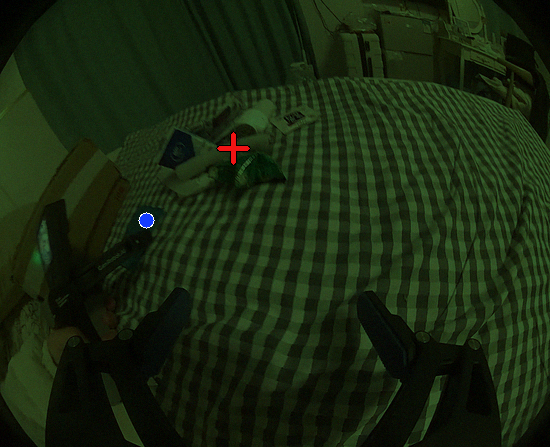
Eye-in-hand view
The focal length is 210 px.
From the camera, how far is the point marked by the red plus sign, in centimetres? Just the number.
24.5
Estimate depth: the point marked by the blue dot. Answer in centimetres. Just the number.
26.3
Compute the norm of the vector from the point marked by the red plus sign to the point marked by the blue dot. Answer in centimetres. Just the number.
15.9
